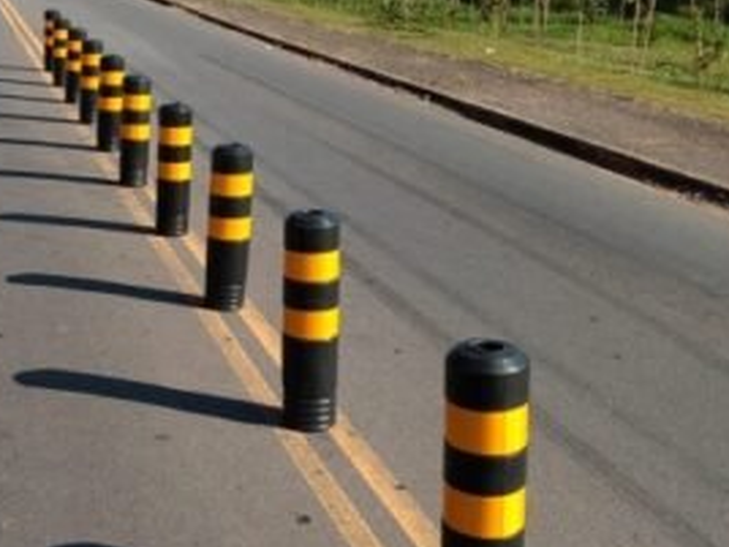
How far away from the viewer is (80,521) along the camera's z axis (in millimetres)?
4874

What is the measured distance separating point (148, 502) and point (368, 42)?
896 inches

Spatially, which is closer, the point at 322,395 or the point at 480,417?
the point at 480,417

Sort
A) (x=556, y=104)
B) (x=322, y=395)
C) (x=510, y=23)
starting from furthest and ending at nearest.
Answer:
(x=510, y=23)
(x=556, y=104)
(x=322, y=395)

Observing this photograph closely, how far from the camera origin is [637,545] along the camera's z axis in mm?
4974

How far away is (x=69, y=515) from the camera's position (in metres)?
4.91

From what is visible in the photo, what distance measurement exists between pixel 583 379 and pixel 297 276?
1.69 metres

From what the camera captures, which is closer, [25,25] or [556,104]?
[556,104]

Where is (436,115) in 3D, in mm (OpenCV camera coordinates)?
(848, -1866, 17205)

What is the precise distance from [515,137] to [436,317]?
26.7 feet

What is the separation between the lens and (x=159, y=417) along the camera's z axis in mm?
5927

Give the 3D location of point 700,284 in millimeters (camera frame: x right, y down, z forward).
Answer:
(2019, 59, 8976)

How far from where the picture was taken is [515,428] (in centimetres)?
400

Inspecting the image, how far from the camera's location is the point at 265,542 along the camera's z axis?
480cm

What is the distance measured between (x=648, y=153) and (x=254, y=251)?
19.3 ft

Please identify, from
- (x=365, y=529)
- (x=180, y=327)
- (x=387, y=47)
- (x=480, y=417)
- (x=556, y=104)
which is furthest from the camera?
(x=387, y=47)

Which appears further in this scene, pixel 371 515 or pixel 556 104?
pixel 556 104

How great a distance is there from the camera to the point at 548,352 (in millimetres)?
7221

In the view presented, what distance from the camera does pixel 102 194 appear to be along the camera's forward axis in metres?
10.7

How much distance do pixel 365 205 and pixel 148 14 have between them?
23.7 meters

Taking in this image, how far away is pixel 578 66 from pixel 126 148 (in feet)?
46.1

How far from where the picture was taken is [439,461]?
561cm

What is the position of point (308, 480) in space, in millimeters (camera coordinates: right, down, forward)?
(-206, 752, 5358)
